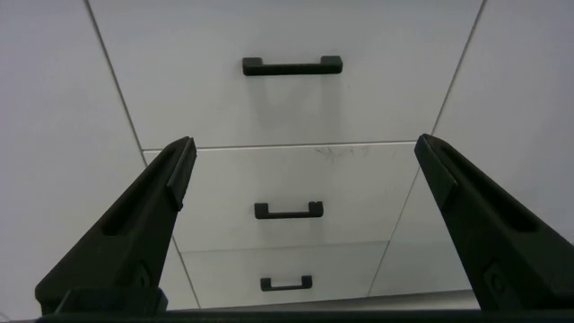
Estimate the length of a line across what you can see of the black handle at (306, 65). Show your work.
Real size ≈ 10.2 cm
Edges: (242, 67), (342, 64)
Size in pixels = sqrt((342 - 242)^2 + (67 - 64)^2) = 100 px
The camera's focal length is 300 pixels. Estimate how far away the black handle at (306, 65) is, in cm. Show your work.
Depth = focal length * real size / size in pixels = 300 * 10.2 / 100 = 30.6 cm
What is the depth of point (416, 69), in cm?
33.6
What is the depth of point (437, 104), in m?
0.37
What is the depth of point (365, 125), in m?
0.38
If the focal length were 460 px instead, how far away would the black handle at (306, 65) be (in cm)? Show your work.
Depth = focal length * real size / size in pixels = 460 * 10.2 / 100 = 46.9 cm
